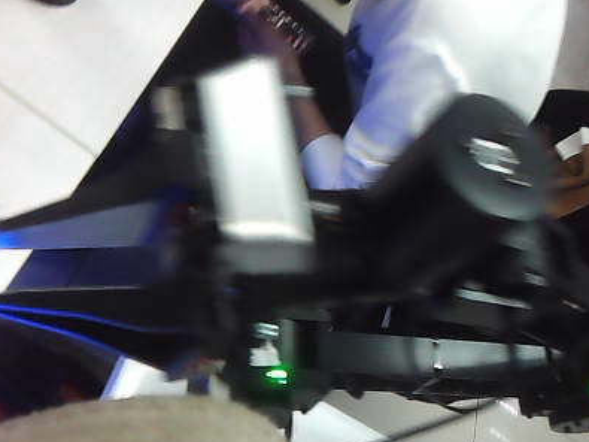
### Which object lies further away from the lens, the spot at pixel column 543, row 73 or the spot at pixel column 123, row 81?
spot at pixel column 543, row 73

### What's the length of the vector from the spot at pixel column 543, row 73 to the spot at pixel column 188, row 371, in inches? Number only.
30.2

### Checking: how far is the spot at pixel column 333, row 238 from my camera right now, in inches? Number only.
11.8

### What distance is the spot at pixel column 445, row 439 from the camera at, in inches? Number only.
75.0

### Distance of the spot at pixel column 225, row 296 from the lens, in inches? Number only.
10.5

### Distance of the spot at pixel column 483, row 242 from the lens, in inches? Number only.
10.5

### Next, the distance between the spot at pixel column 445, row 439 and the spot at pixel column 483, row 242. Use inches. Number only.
70.4

